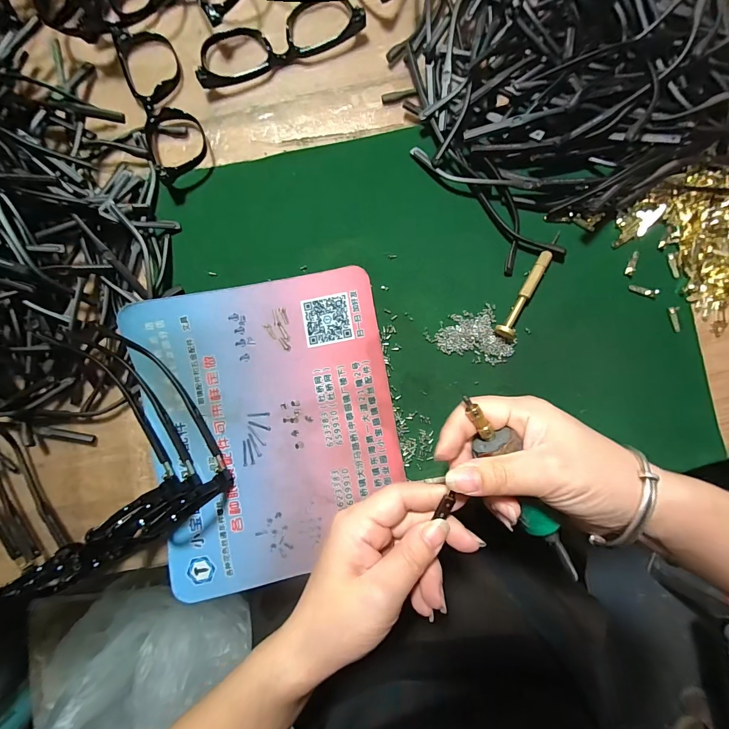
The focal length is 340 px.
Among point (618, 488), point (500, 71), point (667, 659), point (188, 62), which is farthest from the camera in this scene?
point (667, 659)

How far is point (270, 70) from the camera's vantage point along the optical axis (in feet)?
0.940

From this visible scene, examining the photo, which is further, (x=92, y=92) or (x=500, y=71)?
(x=92, y=92)

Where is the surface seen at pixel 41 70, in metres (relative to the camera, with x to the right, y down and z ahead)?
(-0.281, -0.256, 0.296)

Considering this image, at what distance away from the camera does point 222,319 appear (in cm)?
27.4

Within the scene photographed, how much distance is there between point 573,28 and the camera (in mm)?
252

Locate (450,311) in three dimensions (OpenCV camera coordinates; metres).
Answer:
(0.069, -0.042, 0.275)

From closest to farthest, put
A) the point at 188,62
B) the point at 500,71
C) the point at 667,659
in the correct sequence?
the point at 500,71, the point at 188,62, the point at 667,659

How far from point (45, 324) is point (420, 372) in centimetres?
29.8

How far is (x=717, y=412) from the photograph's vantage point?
26.6 cm

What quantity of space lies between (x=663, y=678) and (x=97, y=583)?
65.09 inches

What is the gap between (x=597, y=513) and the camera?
0.170 meters

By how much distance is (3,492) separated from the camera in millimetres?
275

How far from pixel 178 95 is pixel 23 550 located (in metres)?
0.392

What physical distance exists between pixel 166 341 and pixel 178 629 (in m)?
0.688

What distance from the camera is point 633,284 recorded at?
270 millimetres

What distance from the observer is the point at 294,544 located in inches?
10.74

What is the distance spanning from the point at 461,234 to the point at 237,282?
7.34 inches

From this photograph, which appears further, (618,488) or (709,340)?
(709,340)

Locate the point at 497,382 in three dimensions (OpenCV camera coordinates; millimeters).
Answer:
(106, 14, 272)

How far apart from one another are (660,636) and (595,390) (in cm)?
137.8

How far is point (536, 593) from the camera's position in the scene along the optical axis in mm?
313

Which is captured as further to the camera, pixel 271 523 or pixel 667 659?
pixel 667 659
